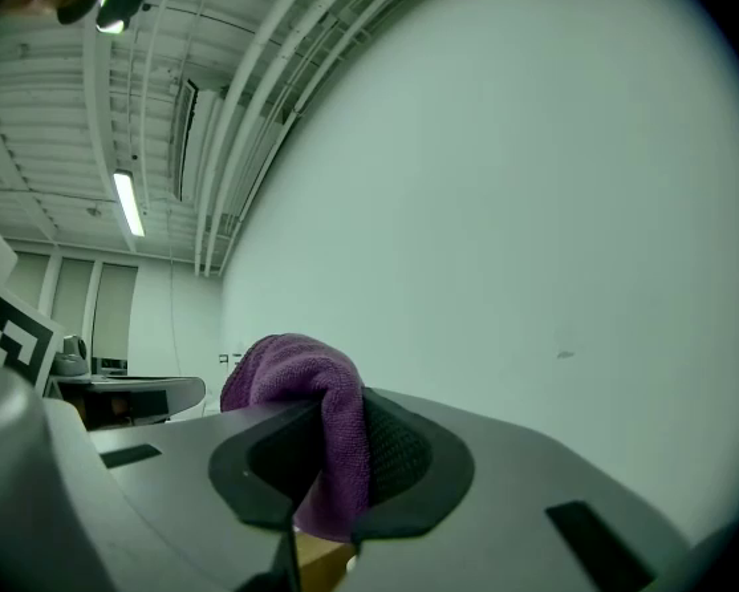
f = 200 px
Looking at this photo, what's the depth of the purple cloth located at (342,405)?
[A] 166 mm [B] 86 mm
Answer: B
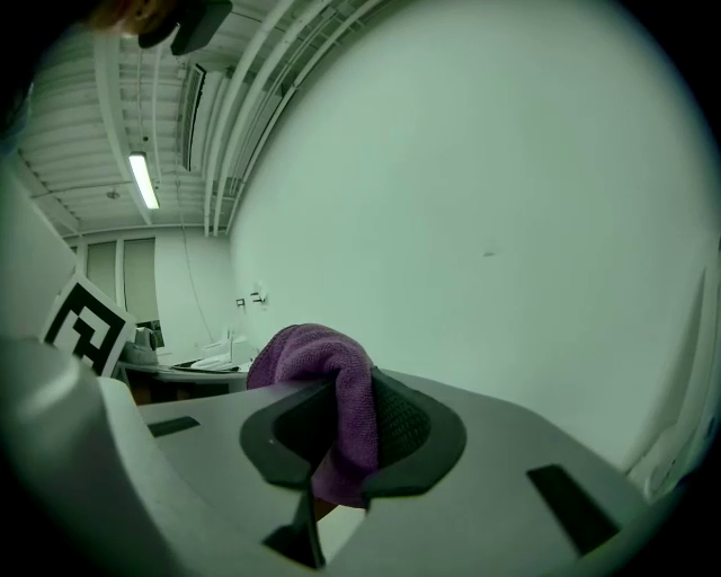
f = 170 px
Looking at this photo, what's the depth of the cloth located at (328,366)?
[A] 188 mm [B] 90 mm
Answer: B
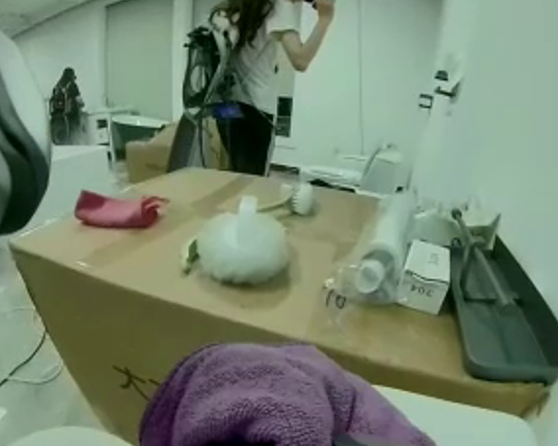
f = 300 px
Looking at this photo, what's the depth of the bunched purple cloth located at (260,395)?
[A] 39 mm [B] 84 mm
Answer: B
